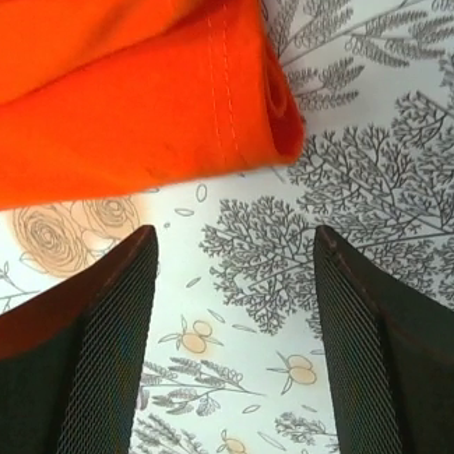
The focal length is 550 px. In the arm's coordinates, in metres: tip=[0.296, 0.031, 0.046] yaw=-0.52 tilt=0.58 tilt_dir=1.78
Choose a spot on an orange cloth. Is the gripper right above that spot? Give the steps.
Orange cloth: at (30, 28)
Where the gripper would land: (279, 182)
Error right in the picture ~ -0.070 m
Error up in the picture ~ 0.048 m
Picture right, in the arm's axes = (cos(yaw), sin(yaw)) = (cos(-0.52), sin(-0.52)) = (0.868, -0.497)
Picture up, in the arm's axes = (-sin(yaw), cos(yaw)) = (0.497, 0.868)
Move = error right * picture right + error up * picture up = -0.070 * (0.868, -0.497) + 0.048 * (0.497, 0.868) = (-0.037, 0.076) m
Target = tip + move = (0.296, 0.031) + (-0.037, 0.076) = (0.259, 0.107) m
Distance to move = sqrt((-0.037)**2 + 0.076**2) = 0.085 m
Lined up (within 0.02 m)? 0.085 >= 0.02, so no
